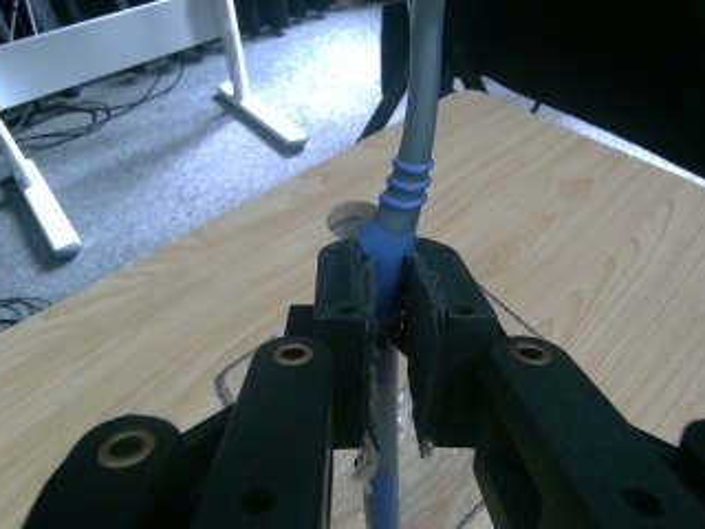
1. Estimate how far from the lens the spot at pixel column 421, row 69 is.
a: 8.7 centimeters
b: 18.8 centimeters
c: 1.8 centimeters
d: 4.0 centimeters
a
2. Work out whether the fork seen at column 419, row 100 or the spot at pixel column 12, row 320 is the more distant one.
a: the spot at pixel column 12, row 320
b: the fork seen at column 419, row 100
a
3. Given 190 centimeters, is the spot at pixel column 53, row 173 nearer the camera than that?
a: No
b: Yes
b
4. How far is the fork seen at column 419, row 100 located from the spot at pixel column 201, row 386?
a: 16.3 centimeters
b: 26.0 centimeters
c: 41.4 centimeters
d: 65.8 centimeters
b
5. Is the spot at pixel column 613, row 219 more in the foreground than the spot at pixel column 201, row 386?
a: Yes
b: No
b
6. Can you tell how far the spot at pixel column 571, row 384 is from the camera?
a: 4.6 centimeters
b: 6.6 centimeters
b
